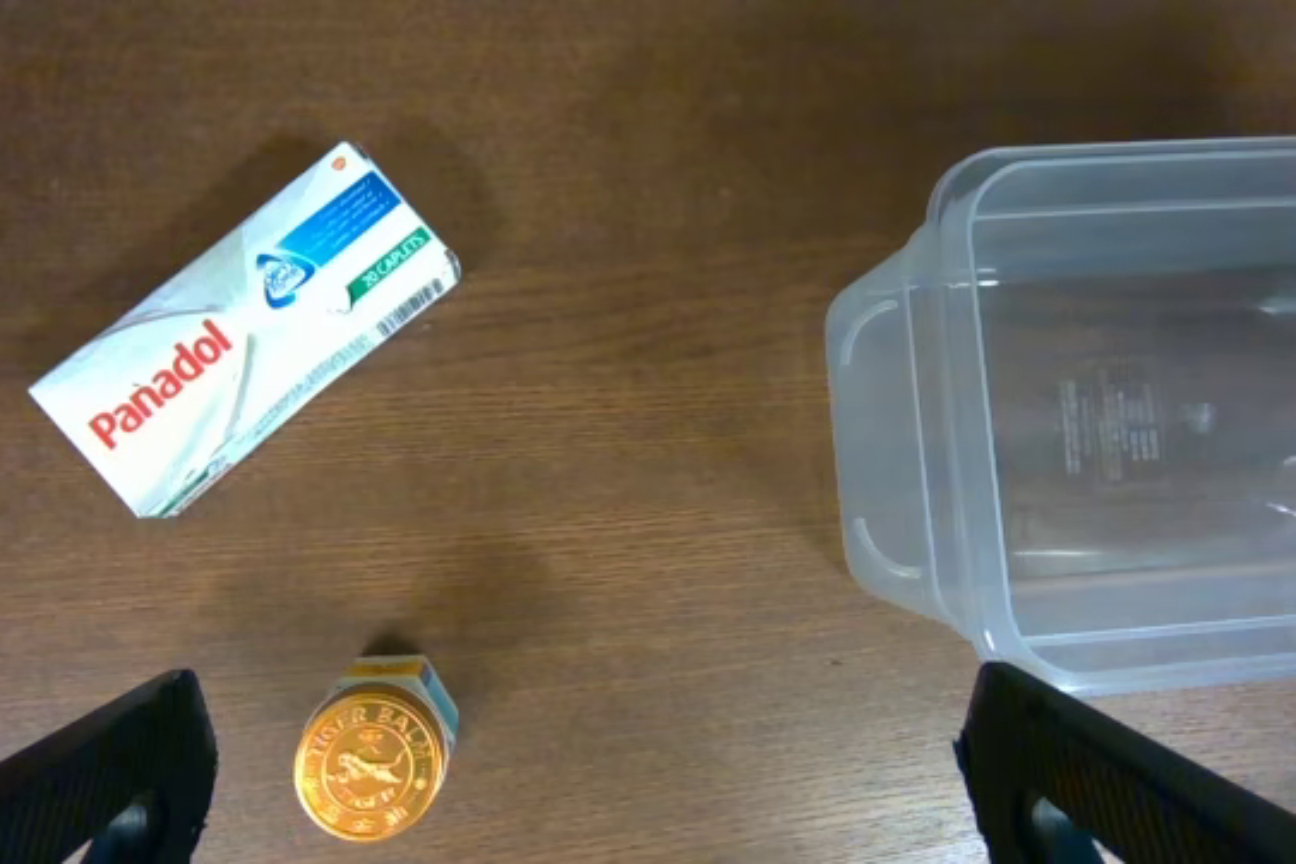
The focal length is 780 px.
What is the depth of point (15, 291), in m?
0.251
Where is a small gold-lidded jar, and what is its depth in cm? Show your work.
Pixel: (378, 745)
Endpoints: (315, 714), (442, 777)
Size in the image = sqrt((442 - 315)^2 + (777 - 714)^2) = 142 px
Actual size ≈ 3.7 cm
Distance from the camera = focal length * actual size / size in the image = 780 * 3.7 / 142 = 20.3 cm
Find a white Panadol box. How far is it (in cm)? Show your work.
Pixel: (178, 387)
Endpoints: (92, 460), (405, 202)
Size in the image = sqrt((405 - 92)^2 + (460 - 202)^2) = 406 px
Actual size ≈ 11.8 cm
Distance from the camera = focal length * actual size / size in the image = 780 * 11.8 / 406 = 22.7 cm
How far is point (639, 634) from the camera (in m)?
0.268
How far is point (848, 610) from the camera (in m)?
0.277
